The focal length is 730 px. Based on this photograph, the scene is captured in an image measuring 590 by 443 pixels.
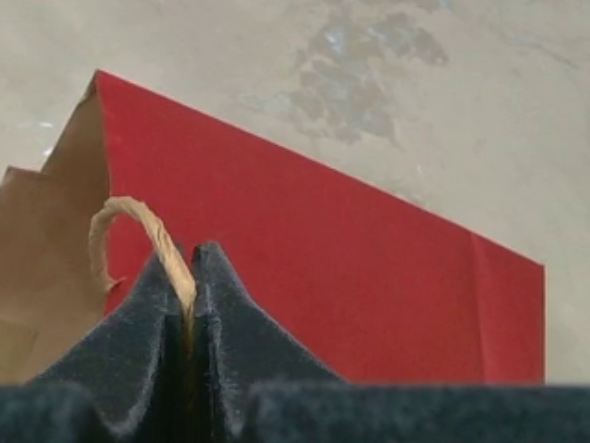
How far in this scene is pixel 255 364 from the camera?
8.6 centimetres

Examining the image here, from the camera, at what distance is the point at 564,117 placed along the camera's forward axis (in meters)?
0.579

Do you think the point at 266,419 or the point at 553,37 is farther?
the point at 553,37

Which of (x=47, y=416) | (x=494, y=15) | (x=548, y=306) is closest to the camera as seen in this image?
(x=47, y=416)

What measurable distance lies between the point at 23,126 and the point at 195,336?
17.00 inches

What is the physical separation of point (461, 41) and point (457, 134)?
0.281 ft

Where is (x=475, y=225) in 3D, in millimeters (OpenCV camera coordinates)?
(124, 2, 528)

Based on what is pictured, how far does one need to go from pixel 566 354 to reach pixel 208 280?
43.6 cm

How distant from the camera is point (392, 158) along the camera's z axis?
0.536m

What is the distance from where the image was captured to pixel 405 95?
0.558m

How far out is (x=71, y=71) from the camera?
0.509 m

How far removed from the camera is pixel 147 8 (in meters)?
0.543

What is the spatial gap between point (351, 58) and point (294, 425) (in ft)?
1.791

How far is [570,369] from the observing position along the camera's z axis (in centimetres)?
50.1

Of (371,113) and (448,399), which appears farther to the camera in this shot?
(371,113)

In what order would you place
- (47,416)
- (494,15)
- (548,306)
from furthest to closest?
(494,15)
(548,306)
(47,416)

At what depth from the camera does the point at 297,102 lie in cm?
53.7

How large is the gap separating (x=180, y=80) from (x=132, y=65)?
1.48 inches

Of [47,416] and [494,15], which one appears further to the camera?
[494,15]

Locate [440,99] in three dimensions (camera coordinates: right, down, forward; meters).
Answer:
(0.108, -0.093, 0.564)

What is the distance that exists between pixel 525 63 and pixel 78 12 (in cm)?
35.1

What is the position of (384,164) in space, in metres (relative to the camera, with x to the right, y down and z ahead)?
(0.063, -0.042, 0.532)

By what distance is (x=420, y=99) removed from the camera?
56.0 centimetres
